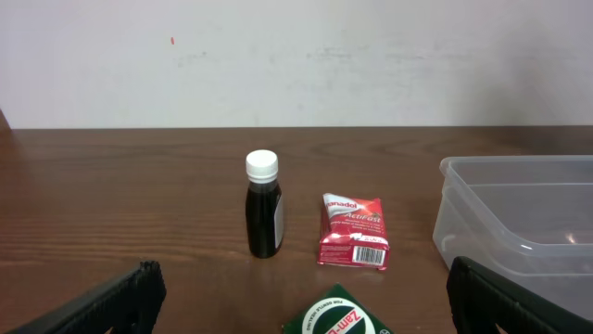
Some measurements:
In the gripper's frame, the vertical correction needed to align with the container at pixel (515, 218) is 12.4 cm down.
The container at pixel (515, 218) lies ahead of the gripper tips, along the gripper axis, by 20.3 cm.
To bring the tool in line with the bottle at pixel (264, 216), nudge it left.
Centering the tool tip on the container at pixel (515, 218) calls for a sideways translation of 24.2 cm right.
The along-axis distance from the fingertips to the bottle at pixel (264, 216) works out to 17.1 cm.
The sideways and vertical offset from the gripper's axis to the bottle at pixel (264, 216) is 3.3 cm left and 9.9 cm down.
